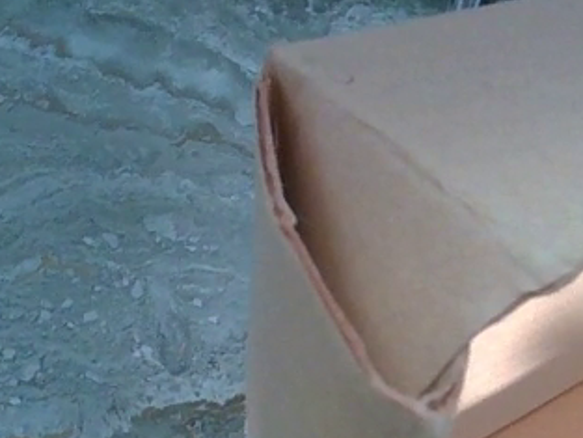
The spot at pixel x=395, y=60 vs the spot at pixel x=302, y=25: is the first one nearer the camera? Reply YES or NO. YES
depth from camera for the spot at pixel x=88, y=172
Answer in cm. about 22.5 centimeters
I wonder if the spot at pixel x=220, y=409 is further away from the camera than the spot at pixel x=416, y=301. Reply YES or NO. YES
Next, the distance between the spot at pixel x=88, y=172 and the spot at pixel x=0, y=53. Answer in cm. about 4.5 centimeters
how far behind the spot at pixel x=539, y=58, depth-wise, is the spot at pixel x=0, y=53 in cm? about 15.7 centimeters
